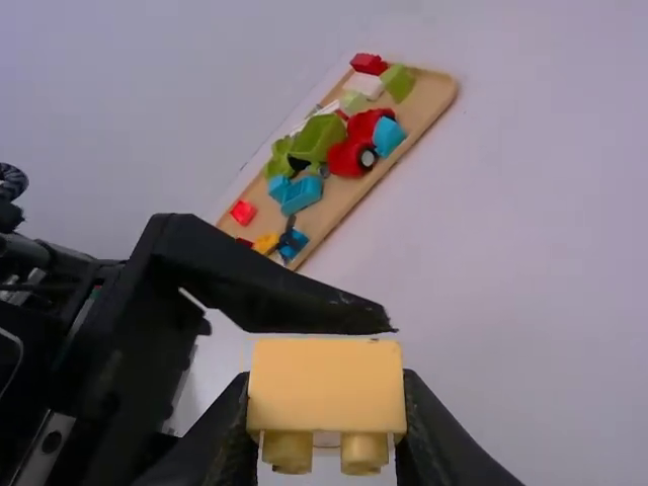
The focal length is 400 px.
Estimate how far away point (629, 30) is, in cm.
32.4
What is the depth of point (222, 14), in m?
0.649
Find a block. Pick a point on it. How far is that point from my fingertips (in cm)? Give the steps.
Where the fingertips would meet: at (328, 393), depth ≈ 9.5 cm
Block: at (399, 80), depth ≈ 48.9 cm
Ahead = object depth - fingertip depth = 48.9 - 9.5 = 39.4 cm
Right of the fingertips ≈ 9.1 cm
Down from the fingertips ≈ -24.2 cm
Distance = sqrt(ahead^2 + right^2 + down^2) = sqrt(39.4^2 + 9.1^2 + (-24.2)^2) = 47.1 cm
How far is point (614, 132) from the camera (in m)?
0.286
